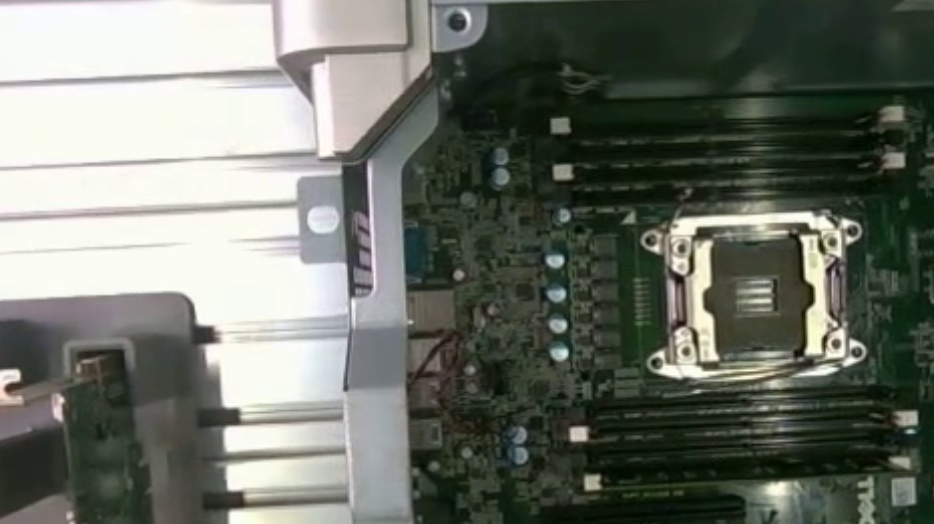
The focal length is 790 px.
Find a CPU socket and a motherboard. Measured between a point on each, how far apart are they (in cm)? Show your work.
CPU socket: pixel (756, 290), depth ≈ 35.9 cm
Motherboard: pixel (730, 358), depth ≈ 35.9 cm
Gap in the image plane ≈ 3.3 cm
Depth gap = 35.9 - 35.9 = 0.0 cm
Straight-line distance = sqrt(gap in the image plane^2 + depth gap^2) = sqrt(3.3^2 + 0.0^2) = 3.3 cm
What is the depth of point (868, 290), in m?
0.363
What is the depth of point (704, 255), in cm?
35.6
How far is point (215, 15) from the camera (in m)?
0.368
